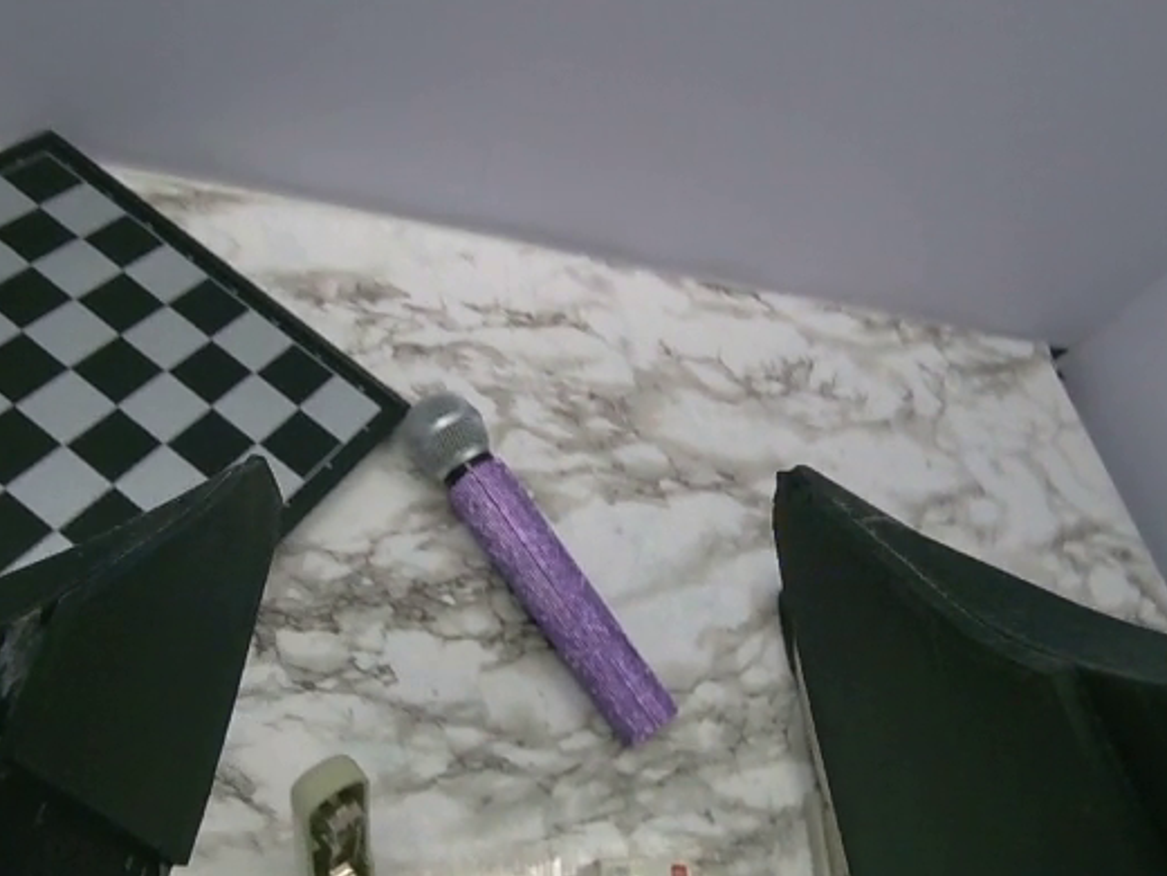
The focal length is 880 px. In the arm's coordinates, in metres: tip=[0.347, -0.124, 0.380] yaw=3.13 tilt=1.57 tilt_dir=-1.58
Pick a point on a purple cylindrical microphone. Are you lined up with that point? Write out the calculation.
Purple cylindrical microphone: at (447, 436)
Spot straight below the gripper: (307, 827)
Offset right in the image ≈ 0.049 m
Offset up in the image ≈ 0.231 m
Image right, in the arm's axes = (cos(yaw), sin(yaw)) = (cos(3.13), sin(3.13)) = (-1.000, 0.012)
Image up, in the arm's axes = (-sin(yaw), cos(yaw)) = (-0.012, -1.000)
Move = offset right * image right + offset up * image up = 0.049 * (-1.000, 0.012) + 0.231 * (-0.012, -1.000) = (-0.052, -0.230) m
Goal = tip + move = (0.347, -0.124) + (-0.052, -0.230) = (0.295, -0.354) m
Length of the move = sqrt((-0.052)^2 + (-0.230)^2) = 0.236 m
Lined up (within 0.02 m)? 0.236 >= 0.02, so no
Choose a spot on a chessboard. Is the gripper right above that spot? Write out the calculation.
Chessboard: at (57, 365)
Spot straight below the gripper: (307, 827)
Offset right in the image ≈ -0.175 m
Offset up in the image ≈ 0.239 m
Image right, in the arm's axes = (cos(yaw), sin(yaw)) = (cos(3.13), sin(3.13)) = (-1.000, 0.012)
Image up, in the arm's axes = (-sin(yaw), cos(yaw)) = (-0.012, -1.000)
Move = offset right * image right + offset up * image up = -0.175 * (-1.000, 0.012) + 0.239 * (-0.012, -1.000) = (0.172, -0.241) m
Goal = tip + move = (0.347, -0.124) + (0.172, -0.241) = (0.519, -0.365) m
Length of the move = sqrt(0.172^2 + (-0.241)^2) = 0.296 m
Lined up (within 0.02 m)? 0.296 >= 0.02, so no
